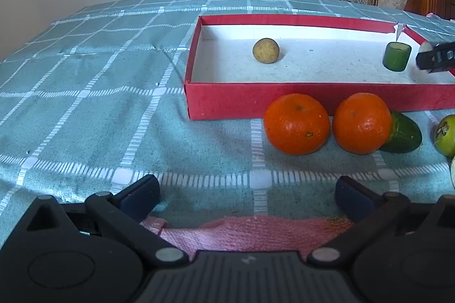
Report the point-to-point distance between the brown round fruit at pixel x=266, y=49 and the orange at pixel x=295, y=121. Answer in cm. Number only. 13.0
Which is further into the scene, the orange at pixel x=295, y=121 or the brown round fruit at pixel x=266, y=49? brown round fruit
Give your best guess for how wide the orange at pixel x=295, y=121 is. Answer in cm. Number only. 4.3
